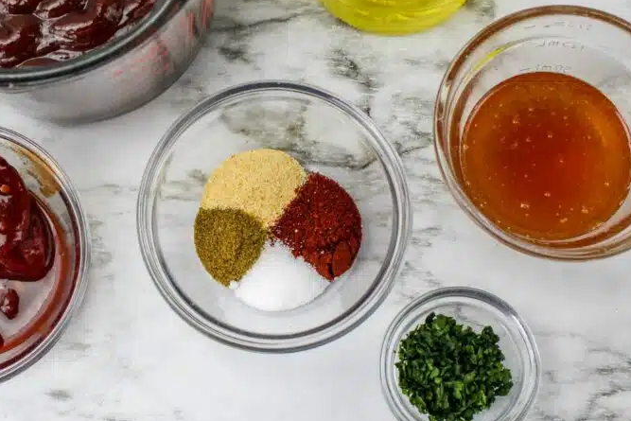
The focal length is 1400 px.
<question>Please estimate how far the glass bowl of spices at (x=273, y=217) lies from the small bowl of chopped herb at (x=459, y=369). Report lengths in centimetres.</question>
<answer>8.8 cm</answer>
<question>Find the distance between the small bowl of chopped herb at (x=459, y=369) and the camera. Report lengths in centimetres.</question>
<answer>51.5 cm</answer>
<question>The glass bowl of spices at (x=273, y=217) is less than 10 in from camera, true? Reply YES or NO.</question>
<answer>NO</answer>
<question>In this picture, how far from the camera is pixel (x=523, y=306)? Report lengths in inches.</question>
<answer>20.7 in</answer>
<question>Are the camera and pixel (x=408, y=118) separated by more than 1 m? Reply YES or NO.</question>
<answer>NO</answer>
